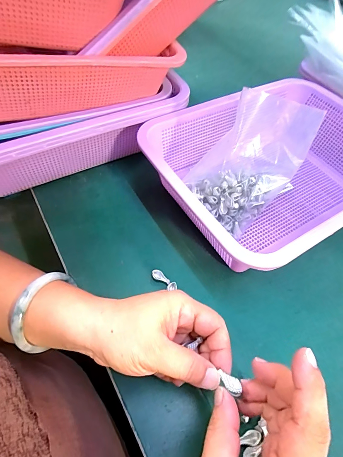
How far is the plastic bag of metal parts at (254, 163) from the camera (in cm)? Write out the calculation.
Edge pixels: (323, 110), (236, 239)
Physical size ≈ 18.1 cm
Apparent size = √((323 - 236)² + (239 - 110)²) = 156 px
Focal length ≈ 280 px
Distance = focal length · physical size / apparent size = 280 · 18.1 / 156 = 32.5 cm
